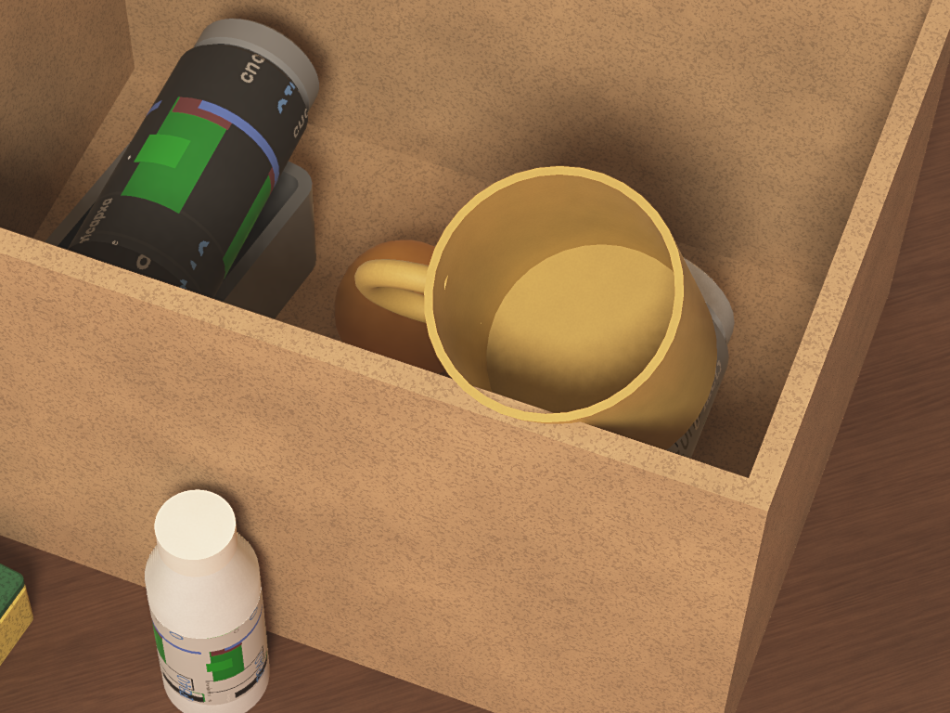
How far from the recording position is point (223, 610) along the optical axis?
98.9 cm

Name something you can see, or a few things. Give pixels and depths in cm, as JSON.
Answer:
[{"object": "bottle", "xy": [207, 607], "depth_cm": 98.6}]

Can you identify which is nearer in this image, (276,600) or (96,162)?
(276,600)

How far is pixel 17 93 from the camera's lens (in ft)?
3.667

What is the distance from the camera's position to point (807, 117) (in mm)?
1092

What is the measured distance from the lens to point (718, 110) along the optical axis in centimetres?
111.0

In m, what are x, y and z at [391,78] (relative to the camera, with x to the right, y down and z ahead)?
(-0.038, -0.125, 1.177)

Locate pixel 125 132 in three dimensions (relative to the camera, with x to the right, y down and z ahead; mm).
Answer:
(-163, -105, 1224)

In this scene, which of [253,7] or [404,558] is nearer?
[404,558]

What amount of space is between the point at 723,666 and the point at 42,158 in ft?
1.331

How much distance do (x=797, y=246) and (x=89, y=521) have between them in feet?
1.105

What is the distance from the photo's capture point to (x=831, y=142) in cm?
109.9

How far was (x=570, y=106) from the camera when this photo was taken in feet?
3.757

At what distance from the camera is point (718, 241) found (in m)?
1.183

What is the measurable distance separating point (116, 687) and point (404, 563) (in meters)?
0.154

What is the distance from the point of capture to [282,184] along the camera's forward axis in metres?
1.151

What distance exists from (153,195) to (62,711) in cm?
21.2

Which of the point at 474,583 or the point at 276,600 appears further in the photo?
the point at 276,600
